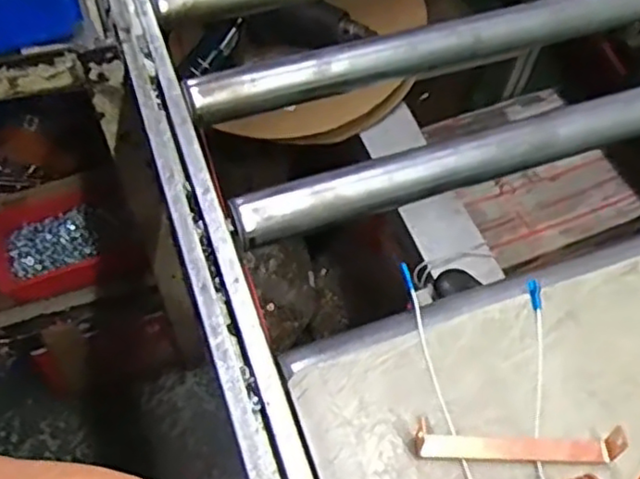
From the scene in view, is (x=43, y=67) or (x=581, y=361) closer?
(x=581, y=361)

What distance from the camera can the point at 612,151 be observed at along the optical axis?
1157 millimetres

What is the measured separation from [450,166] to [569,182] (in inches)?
24.25

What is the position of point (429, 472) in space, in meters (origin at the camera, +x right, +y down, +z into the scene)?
(0.072, 0.154, 0.438)

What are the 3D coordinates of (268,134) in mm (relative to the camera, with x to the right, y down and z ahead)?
(-68, -137, 850)

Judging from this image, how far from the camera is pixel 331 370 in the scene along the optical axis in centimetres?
47.3

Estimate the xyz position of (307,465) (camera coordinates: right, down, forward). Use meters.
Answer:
(-0.009, 0.151, 0.439)

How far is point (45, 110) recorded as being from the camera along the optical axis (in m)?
0.910

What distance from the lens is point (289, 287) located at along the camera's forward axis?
46.60 inches

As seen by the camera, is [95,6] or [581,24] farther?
[581,24]

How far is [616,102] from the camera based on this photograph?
2.158 feet

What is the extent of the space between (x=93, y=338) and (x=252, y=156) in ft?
1.229

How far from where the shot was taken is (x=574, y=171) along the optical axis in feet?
3.785

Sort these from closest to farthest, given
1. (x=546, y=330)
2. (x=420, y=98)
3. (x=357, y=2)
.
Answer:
(x=546, y=330)
(x=357, y=2)
(x=420, y=98)

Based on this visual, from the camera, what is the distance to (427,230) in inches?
33.13

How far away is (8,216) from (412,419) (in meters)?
0.691

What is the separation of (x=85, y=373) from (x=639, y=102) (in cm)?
89.5

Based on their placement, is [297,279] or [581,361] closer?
[581,361]

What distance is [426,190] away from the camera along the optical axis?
0.610 m

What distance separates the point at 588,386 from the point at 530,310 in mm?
67

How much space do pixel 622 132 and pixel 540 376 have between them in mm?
313

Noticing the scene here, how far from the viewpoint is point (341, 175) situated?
596 millimetres

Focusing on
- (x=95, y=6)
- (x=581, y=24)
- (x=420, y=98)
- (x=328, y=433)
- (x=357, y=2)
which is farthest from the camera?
(x=420, y=98)
